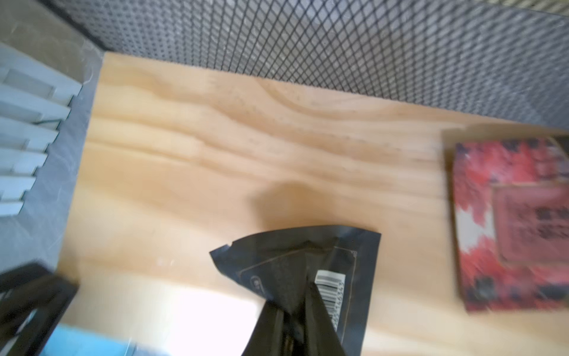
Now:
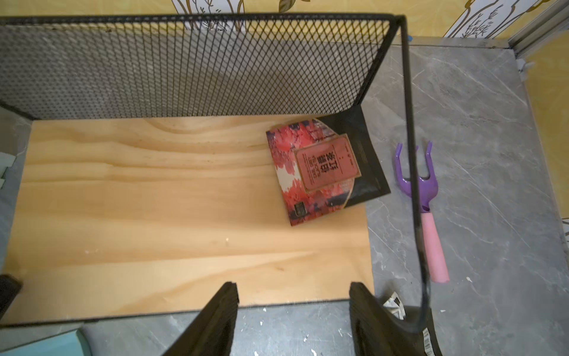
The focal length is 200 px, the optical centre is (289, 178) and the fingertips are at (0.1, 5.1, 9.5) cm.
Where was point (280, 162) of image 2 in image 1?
[465, 201]
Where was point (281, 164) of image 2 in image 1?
[466, 204]
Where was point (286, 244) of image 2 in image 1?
[449, 335]
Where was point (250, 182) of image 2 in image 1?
[405, 220]
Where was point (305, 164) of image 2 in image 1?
[509, 214]
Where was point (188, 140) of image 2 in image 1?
[317, 127]
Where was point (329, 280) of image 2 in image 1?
out of view
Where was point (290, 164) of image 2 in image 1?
[480, 208]
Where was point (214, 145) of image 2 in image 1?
[356, 145]
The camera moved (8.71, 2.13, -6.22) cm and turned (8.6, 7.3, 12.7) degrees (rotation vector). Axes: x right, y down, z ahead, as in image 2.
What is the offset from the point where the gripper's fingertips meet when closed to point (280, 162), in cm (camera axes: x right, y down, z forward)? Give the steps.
In image 1: (465, 201)
Lens distortion: small
Corrected for the turn = (465, 201) rotated by (-8.6, -7.3, -12.7) degrees = (430, 194)
Disparity in x = 430 - 280 = 150 px
Pixels from centre = 430 - 289 = 141 px
Depth = (focal length * move right - pixels from centre * move ahead) / disparity = (200 * 8.71 - 141 * (-6.22)) / 150 = (1742 - (-877.02)) / 150 = 2619.02 / 150 = 17.5 cm
Right of the camera = (x - centre x) * depth / focal length = (280 - 289) * 17.5 / 200 = -0.8 cm
Down from the camera = (y - centre y) * depth / focal length = (162 - 178) * 17.5 / 200 = -1.4 cm
From the fingertips = (right, down, depth) - fingertips = (-0.8, -1.4, 17.5) - (0.1, 5.1, 9.5) = (-0.9, -6.5, 8.0) cm
Would closing now pinch that exact spot? no
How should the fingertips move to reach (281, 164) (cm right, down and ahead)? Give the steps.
In image 1: (466, 204)
Lens distortion: small
Corrected for the turn = (466, 204) rotated by (-8.6, -7.3, -12.7) degrees = (432, 197)
Disparity in x = 432 - 281 = 151 px
Pixels from centre = 432 - 289 = 143 px
Depth = (focal length * move right - pixels from centre * move ahead) / disparity = (200 * 8.71 - 143 * (-6.22)) / 151 = (1742 - (-889.46)) / 151 = 2631.46 / 151 = 17.4 cm
Right of the camera = (x - centre x) * depth / focal length = (281 - 289) * 17.4 / 200 = -0.7 cm
Down from the camera = (y - centre y) * depth / focal length = (164 - 178) * 17.4 / 200 = -1.2 cm
From the fingertips = (right, down, depth) - fingertips = (-0.7, -1.2, 17.4) - (0.1, 5.1, 9.5) = (-0.8, -6.3, 7.9) cm
Would closing now pinch that exact spot? no
